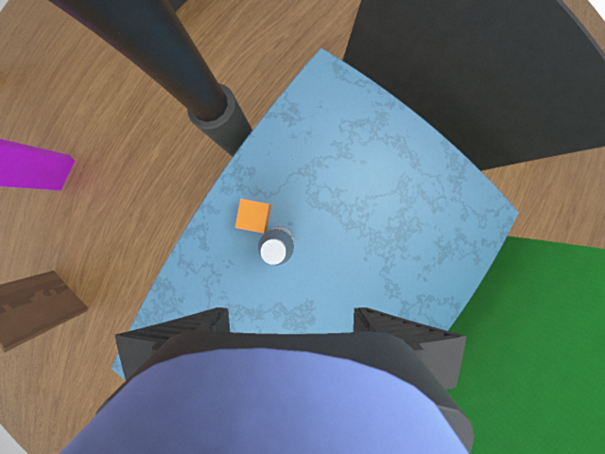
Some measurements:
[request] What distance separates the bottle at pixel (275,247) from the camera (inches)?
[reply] 13.2in
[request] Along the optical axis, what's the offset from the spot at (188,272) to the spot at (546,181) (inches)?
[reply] 37.9in
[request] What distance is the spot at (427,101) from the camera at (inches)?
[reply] 26.3in
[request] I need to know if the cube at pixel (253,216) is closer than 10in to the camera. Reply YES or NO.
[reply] NO
